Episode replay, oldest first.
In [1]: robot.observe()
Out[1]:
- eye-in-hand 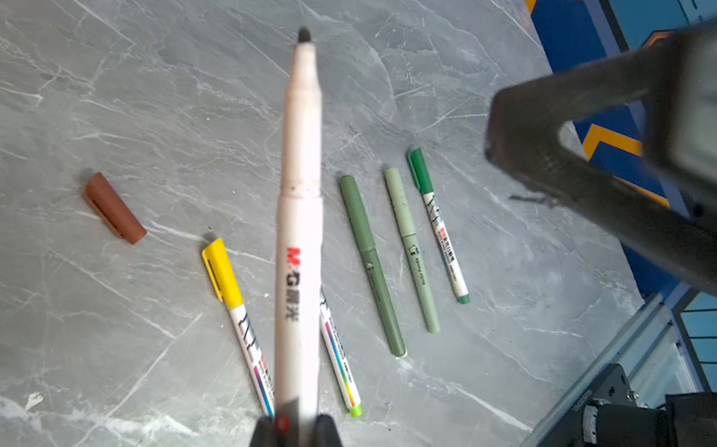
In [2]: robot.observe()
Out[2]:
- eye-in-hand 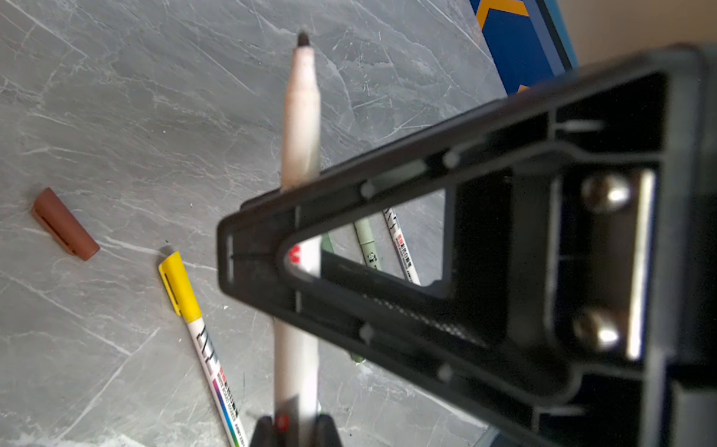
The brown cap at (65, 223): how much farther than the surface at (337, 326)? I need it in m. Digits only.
0.112
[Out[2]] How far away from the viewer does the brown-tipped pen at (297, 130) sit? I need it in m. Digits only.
0.081
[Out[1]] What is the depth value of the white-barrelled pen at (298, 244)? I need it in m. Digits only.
0.083
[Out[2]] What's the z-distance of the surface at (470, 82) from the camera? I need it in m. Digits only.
0.594
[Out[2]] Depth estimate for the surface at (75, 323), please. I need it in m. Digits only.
0.197
